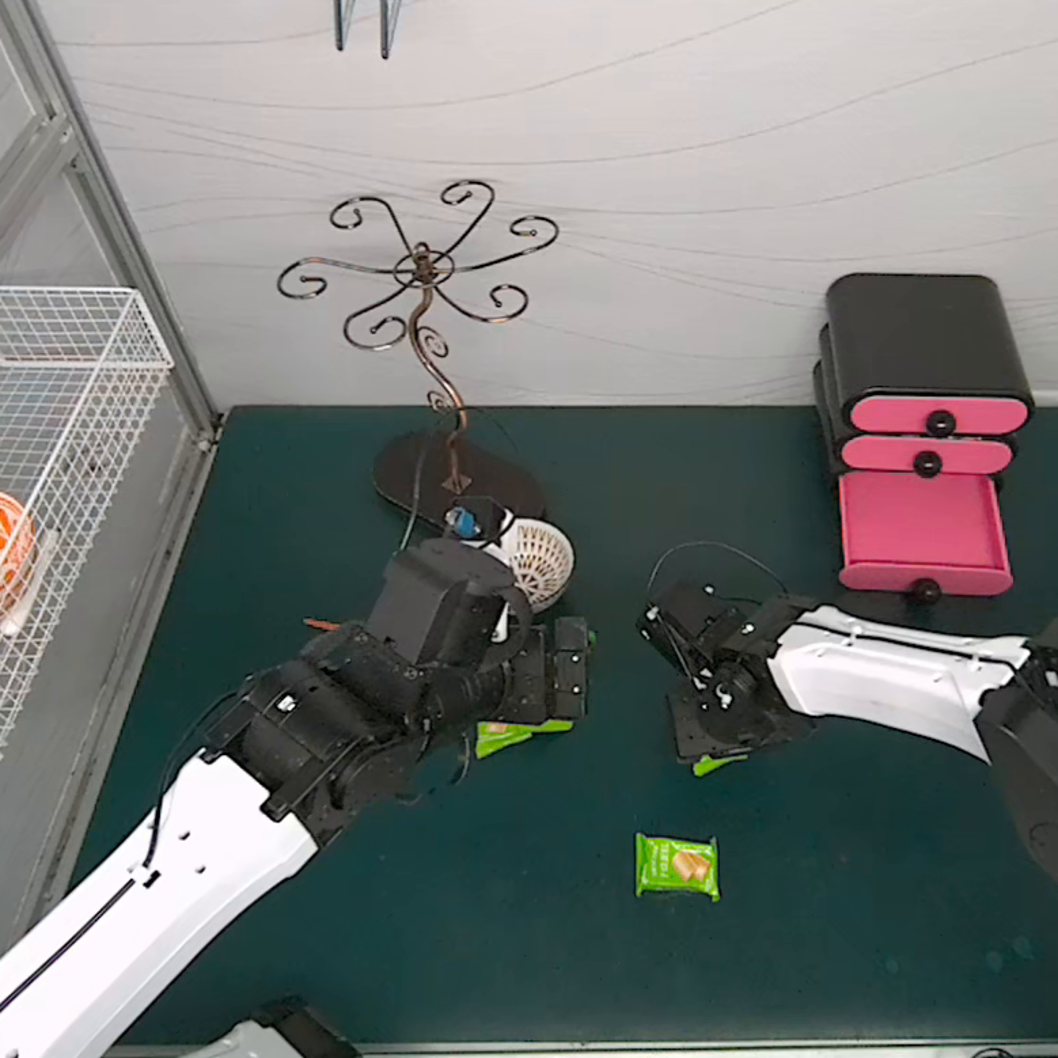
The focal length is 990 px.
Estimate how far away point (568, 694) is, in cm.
66.0
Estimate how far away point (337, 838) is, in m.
0.501
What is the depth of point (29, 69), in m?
0.905
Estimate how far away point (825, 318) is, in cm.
116.5
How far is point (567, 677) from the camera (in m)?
0.659
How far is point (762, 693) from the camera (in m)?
0.704
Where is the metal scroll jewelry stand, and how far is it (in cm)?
(416, 476), 114.9 cm
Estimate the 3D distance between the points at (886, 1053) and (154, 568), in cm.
91.5
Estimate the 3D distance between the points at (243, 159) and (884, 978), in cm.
98.1
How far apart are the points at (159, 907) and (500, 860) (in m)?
0.475
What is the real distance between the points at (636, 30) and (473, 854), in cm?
76.3
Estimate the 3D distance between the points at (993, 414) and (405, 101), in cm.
66.9
